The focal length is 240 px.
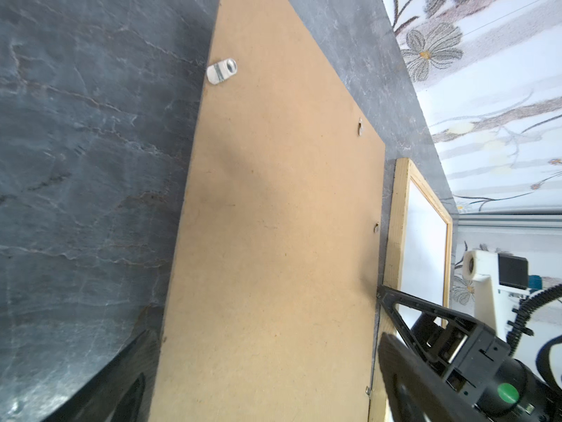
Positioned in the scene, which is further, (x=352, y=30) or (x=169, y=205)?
(x=352, y=30)

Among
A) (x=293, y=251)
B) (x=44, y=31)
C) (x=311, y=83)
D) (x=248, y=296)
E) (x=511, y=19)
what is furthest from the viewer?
(x=511, y=19)

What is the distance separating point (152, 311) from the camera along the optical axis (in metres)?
0.131

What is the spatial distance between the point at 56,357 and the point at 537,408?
0.364m

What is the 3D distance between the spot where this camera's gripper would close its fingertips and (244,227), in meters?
0.077

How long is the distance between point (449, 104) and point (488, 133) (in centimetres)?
12.6

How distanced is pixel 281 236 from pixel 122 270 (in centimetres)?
10.6

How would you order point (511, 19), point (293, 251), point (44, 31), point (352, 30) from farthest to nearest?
point (511, 19)
point (352, 30)
point (293, 251)
point (44, 31)

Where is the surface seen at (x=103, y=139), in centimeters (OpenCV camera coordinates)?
(-9.0, -3.4, 11.5)

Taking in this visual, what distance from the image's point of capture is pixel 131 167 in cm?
12.4

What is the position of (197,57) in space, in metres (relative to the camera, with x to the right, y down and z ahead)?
(-0.054, -0.093, 0.149)

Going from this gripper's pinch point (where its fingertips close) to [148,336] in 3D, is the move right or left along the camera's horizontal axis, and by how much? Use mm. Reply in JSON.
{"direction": "left", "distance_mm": 45}

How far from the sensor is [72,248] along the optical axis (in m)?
0.106

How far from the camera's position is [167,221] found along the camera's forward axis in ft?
0.449

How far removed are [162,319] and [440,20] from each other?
0.556m

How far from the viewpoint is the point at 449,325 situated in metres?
0.250

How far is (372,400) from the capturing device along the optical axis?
1.036 feet

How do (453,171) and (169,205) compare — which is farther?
(453,171)

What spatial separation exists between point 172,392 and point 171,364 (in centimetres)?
1.4

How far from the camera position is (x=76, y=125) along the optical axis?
0.353ft

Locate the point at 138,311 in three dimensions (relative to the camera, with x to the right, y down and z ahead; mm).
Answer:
(-78, 52, 126)

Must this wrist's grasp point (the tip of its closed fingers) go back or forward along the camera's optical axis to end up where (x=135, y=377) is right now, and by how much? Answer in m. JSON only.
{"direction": "back", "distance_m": 0.019}

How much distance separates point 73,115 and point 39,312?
8.5 cm

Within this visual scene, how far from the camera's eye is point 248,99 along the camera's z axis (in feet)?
0.527

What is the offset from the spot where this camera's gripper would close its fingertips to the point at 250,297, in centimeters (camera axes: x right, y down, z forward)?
(-1.6, 0.5, 6.6)

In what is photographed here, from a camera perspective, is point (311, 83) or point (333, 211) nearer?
point (311, 83)

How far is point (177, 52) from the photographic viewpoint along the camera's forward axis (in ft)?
0.463
